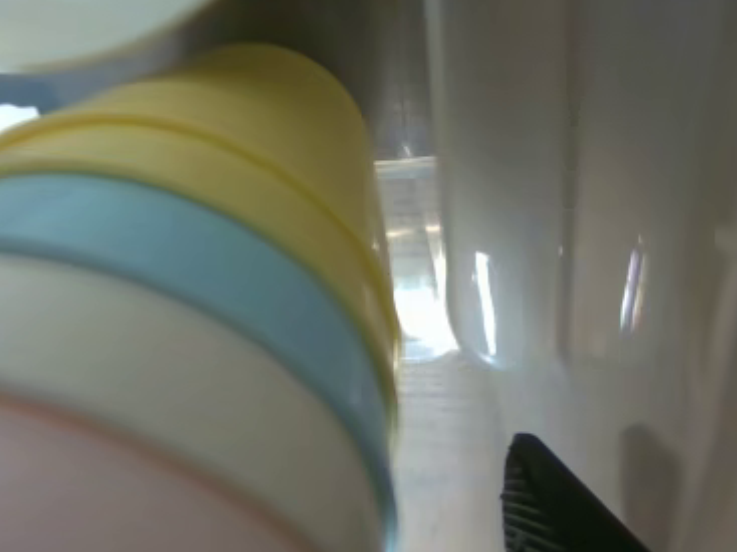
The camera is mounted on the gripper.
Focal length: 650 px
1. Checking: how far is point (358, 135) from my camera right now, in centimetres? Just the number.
17.3
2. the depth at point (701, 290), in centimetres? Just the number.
20.3
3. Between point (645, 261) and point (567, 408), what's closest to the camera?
point (645, 261)
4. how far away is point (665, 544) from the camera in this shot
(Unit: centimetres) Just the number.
27.5
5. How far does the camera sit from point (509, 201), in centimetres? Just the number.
19.0
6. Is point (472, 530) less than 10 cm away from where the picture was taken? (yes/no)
no
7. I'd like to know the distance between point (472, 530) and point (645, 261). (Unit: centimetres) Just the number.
14.2
